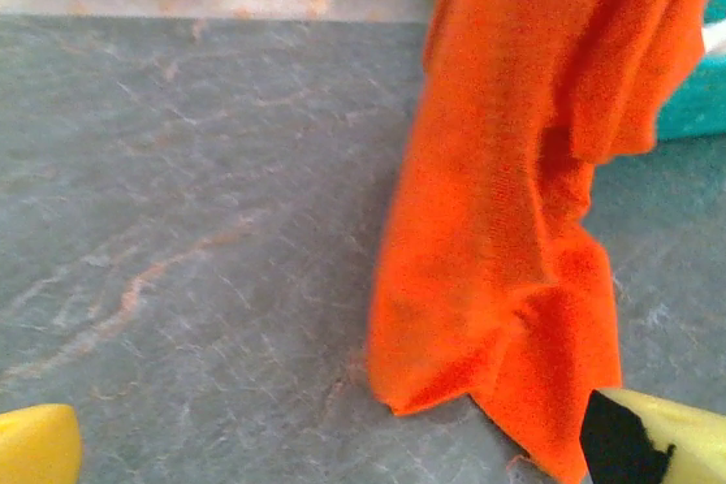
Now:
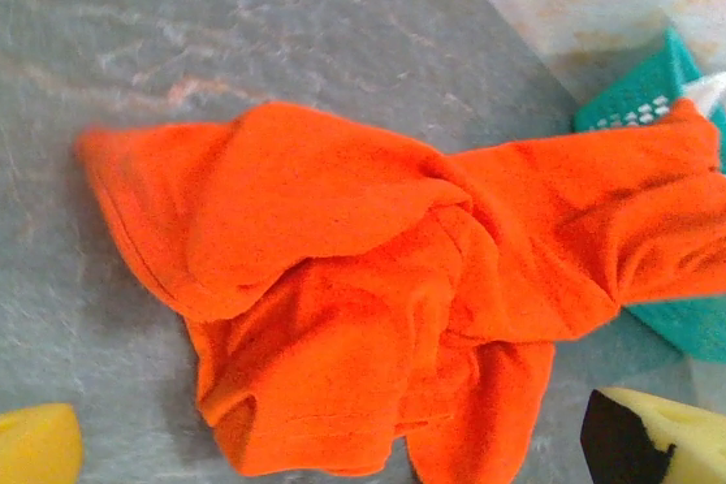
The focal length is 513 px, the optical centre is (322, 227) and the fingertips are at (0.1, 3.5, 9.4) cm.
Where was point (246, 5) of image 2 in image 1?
[139, 193]
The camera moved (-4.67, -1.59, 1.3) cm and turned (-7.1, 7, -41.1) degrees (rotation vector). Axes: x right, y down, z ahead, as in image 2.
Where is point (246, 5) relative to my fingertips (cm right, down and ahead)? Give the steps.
Same point in image 1: (139, 193)
Lens distortion: small
Without the rotation = (139, 193) rotated by (7.1, -7, 41.1) degrees = (160, -14)
Shift in x = 160 − 246 = -86 px
Pixels from centre = 160 − 322 = -162 px
Depth = (focal length × move right − pixels from centre × move ahead) / shift = (513 × (-4.67) − (-162) × 1.3) / (-86) = (-2395.71 − (-210.6)) / (-86) = -2185.11 / (-86) = 25.4 cm
Right of the camera = (x − centre x) × depth / focal length = (246 − 322) × 25.4 / 513 = -3.8 cm
Down from the camera = (y − centre y) × depth / focal length = (5 − 227) × 25.4 / 513 = -11.0 cm
From the fingertips = (right, down, depth) − fingertips = (-3.8, -11.0, 25.4) − (0.1, 3.5, 9.4) = (-3.9, -14.5, 16.0) cm
Would closing now pinch that exact spot? no
